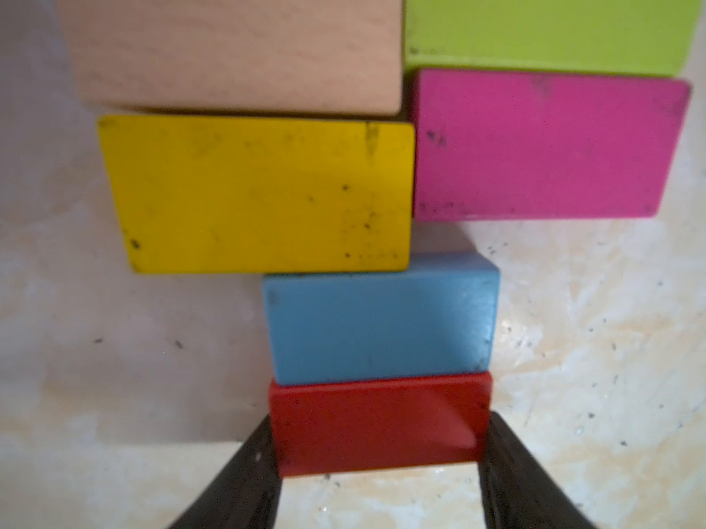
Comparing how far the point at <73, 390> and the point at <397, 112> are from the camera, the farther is the point at <73, 390>.
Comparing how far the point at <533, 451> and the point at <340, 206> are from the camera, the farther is the point at <533, 451>.
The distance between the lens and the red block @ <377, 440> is 3.3 in.
